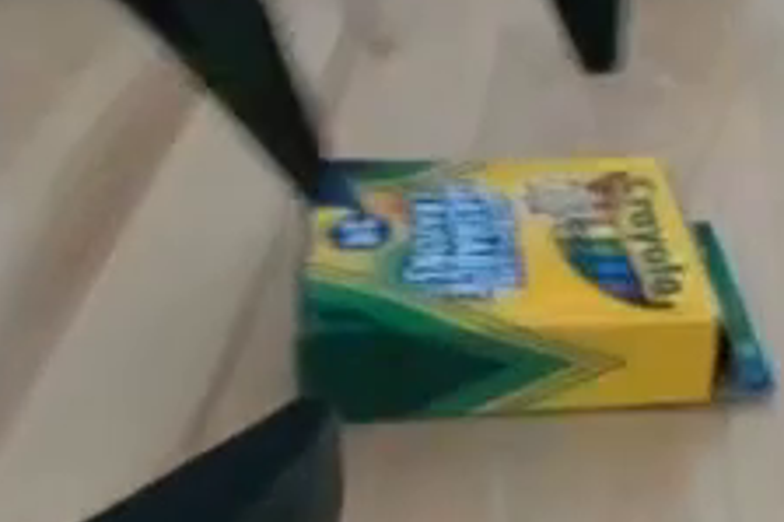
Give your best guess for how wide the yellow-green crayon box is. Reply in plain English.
I'd say 0.097 m.

